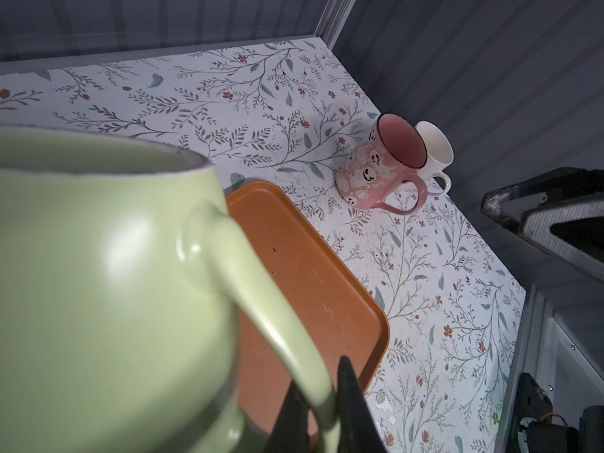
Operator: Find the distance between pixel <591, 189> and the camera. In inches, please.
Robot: ~6.3 in.
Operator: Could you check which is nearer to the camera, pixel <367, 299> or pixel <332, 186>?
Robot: Pixel <367, 299>.
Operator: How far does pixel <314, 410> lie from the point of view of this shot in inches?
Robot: ~2.8 in.
